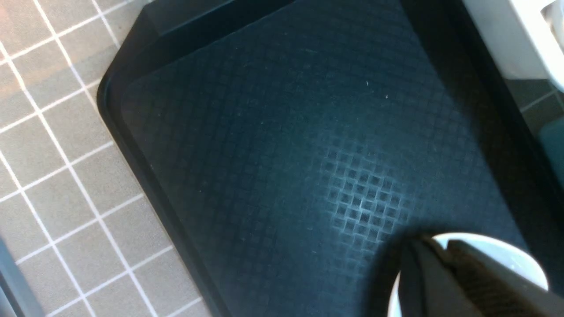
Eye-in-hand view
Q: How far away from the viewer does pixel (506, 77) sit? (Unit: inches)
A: 13.1 in.
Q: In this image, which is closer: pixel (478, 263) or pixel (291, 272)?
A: Pixel (478, 263).
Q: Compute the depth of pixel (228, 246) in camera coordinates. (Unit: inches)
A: 12.7 in.
